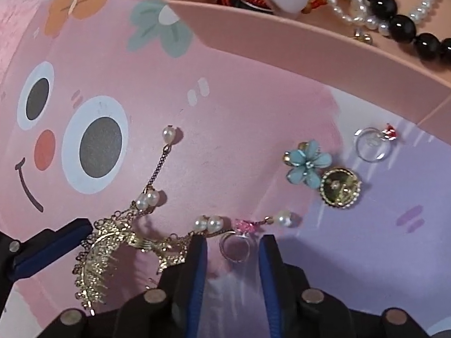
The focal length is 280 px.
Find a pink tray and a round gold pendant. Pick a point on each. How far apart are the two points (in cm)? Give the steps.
Pink tray: pixel (303, 48), depth ≈ 10.6 cm
Round gold pendant: pixel (341, 183), depth ≈ 12.0 cm
Offset across the image ≈ 6.0 cm
Depth offset = 12.0 - 10.6 = 1.4 cm
Distance = sqrt(offset across the image^2 + depth offset^2) = sqrt(6.0^2 + 1.4^2) = 6.2 cm
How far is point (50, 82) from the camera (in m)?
0.20
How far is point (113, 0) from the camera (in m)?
0.19
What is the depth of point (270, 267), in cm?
9.2
